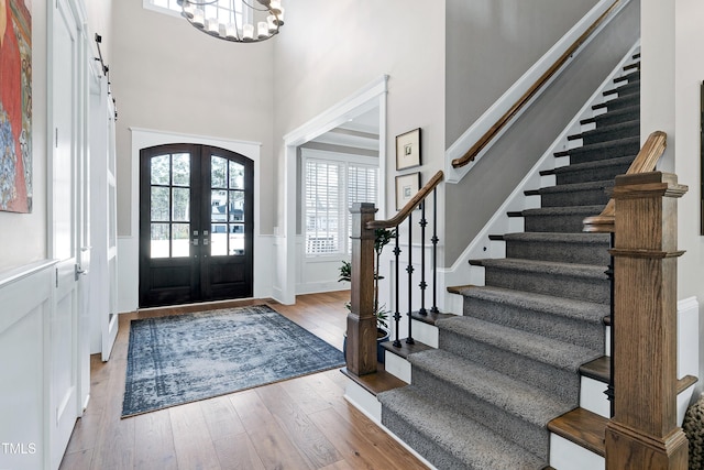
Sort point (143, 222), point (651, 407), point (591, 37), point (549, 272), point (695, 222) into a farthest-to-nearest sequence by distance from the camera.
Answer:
point (143, 222)
point (591, 37)
point (549, 272)
point (695, 222)
point (651, 407)

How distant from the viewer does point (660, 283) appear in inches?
45.3

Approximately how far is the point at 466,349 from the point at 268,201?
4.45m

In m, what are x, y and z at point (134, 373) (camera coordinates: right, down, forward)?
(-1.73, 1.11, 2.89)

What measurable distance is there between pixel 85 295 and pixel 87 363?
0.48 meters

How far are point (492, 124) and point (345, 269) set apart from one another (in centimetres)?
166

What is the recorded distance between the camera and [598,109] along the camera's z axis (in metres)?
3.48

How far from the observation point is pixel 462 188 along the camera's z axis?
9.10ft

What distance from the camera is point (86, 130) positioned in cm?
247

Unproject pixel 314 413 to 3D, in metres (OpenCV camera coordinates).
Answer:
(-0.24, 1.14, 2.31)

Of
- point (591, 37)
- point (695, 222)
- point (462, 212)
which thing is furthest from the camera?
point (591, 37)

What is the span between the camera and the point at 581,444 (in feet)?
4.61

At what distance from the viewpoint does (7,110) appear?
1.14 m

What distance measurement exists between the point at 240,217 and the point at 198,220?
630mm

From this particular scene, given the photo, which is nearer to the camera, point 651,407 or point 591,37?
point 651,407

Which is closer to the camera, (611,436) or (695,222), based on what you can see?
(611,436)

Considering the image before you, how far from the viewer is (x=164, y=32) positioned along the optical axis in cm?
524

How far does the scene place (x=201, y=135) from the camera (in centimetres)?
542

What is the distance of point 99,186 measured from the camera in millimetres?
3184

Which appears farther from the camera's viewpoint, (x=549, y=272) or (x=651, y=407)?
(x=549, y=272)

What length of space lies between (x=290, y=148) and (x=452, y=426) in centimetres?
447

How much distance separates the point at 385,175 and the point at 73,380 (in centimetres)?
264

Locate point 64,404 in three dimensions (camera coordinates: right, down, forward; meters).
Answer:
(-1.54, 0.91, 1.94)
